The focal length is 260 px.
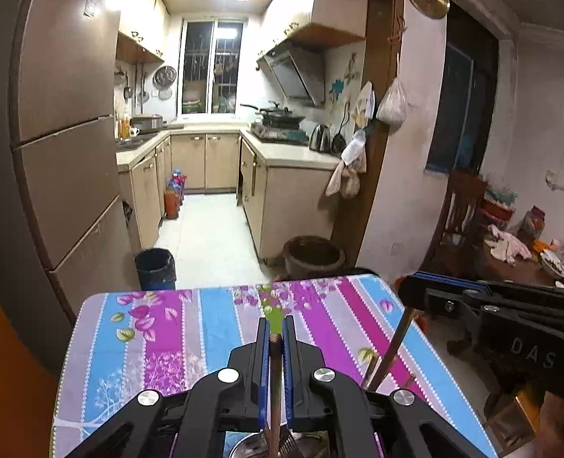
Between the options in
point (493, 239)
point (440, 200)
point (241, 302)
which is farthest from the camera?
point (440, 200)

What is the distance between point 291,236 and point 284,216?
0.577ft

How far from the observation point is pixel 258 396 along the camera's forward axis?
0.070 meters

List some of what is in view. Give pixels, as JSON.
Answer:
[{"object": "chopstick", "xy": [275, 398]}]

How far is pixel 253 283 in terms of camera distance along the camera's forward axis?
1.746 meters

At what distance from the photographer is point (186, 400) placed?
6.3 cm

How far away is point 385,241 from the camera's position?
5.427 ft

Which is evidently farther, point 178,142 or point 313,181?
point 178,142

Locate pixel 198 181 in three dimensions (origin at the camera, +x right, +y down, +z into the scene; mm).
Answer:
(-979, -574, 2961)

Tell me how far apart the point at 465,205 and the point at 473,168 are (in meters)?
0.427

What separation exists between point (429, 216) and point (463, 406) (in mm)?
1571

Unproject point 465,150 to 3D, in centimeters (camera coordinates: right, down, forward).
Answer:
(144.2, -66.2, 161.5)

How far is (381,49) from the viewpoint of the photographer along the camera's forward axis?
3.713 feet

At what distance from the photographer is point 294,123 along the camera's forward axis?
6.676ft

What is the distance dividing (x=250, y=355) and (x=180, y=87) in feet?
11.372

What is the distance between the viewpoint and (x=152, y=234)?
1.888 meters

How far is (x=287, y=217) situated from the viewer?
5.685 ft

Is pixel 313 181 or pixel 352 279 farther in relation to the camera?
pixel 313 181
